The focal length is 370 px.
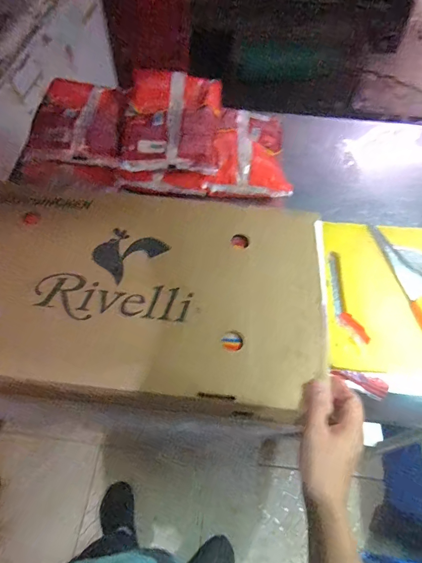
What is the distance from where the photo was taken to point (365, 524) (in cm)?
129.8

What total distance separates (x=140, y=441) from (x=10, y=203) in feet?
3.462

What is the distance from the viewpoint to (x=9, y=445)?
4.435ft

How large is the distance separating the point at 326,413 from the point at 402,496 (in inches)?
44.24

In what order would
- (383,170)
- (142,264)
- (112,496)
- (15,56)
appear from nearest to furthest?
1. (142,264)
2. (383,170)
3. (15,56)
4. (112,496)

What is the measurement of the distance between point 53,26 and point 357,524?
2.146m

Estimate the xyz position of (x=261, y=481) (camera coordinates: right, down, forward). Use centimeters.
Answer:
(18.1, 72.2, 132.9)

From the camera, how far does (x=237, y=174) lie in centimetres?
76.3

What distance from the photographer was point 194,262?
0.547 m

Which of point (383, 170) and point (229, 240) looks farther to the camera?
point (383, 170)

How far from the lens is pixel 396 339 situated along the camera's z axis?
1.976 feet

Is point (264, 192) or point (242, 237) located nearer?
point (242, 237)

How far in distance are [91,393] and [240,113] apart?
0.717 metres

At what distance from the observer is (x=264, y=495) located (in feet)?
4.318

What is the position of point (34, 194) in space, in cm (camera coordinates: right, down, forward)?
(-29.0, -14.3, 60.4)

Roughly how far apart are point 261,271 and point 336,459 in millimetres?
264

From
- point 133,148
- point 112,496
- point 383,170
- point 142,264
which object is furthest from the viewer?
point 112,496

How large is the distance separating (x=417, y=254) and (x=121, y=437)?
1.179 m

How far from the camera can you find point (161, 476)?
1.315 meters

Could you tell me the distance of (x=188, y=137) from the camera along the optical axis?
0.706 meters

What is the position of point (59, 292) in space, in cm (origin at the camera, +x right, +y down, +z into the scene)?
(-21.2, 1.5, 51.6)

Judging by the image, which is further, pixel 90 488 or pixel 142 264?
pixel 90 488

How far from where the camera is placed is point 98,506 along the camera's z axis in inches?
51.14
